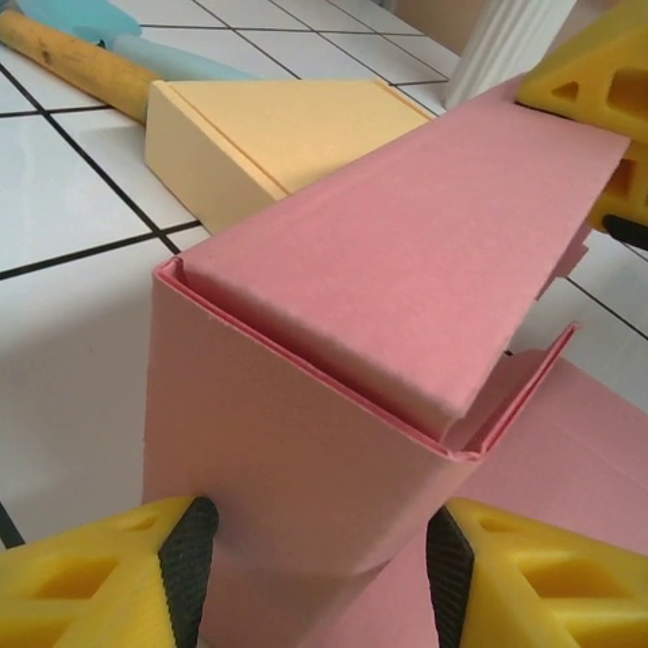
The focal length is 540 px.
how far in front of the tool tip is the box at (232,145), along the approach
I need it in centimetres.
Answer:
15.2
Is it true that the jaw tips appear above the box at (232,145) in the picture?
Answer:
no
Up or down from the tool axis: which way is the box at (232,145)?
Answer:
up
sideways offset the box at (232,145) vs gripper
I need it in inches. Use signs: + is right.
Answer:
-1.3
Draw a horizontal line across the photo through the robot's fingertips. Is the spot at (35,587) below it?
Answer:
yes
